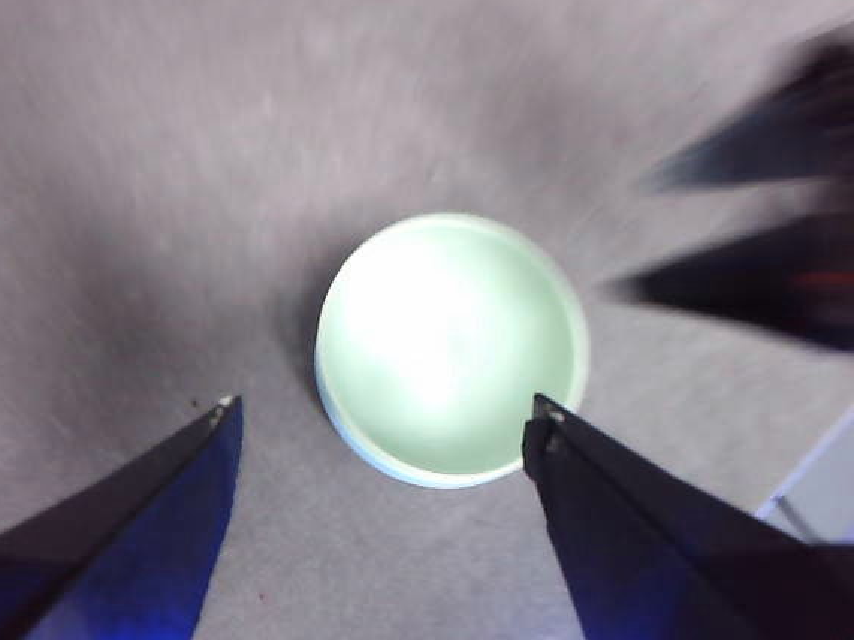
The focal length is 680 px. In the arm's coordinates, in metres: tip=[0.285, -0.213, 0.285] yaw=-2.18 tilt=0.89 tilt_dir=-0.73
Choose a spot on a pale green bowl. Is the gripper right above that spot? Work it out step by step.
Pale green bowl: pixel (450, 319)
Going straight down, the gripper lands at: (314, 587)
Gap right in the picture ≈ 0.080 m
Gap up in the picture ≈ 0.157 m
Picture right, in the arm's axes = (cos(yaw), sin(yaw)) = (cos(-2.18), sin(-2.18)) = (-0.572, -0.820)
Picture up, in the arm's axes = (-sin(yaw), cos(yaw)) = (0.820, -0.572)
Move = gap right × picture right + gap up × picture up = 0.080 × (-0.572, -0.820) + 0.157 × (0.820, -0.572) = (0.083, -0.155) m
Goal = tip + move = (0.285, -0.213) + (0.083, -0.155) = (0.368, -0.368) m
Length of the move = √(0.083² + (-0.155)²) = 0.176 m
Lined up (within 0.02 m)? 0.176 ≥ 0.02, so no
